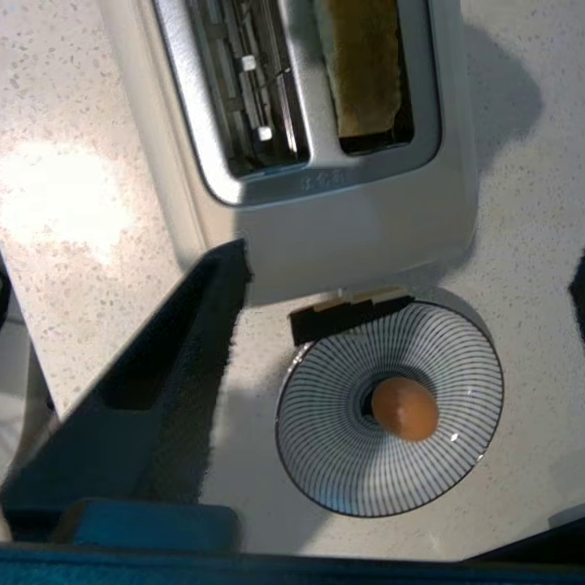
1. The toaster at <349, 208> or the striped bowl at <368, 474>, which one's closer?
the toaster
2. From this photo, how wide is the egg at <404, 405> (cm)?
about 5.2 centimeters
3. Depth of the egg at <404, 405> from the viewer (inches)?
about 14.7 inches
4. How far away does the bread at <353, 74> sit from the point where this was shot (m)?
about 0.179 meters
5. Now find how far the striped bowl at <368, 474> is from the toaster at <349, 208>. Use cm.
about 28.6 centimeters
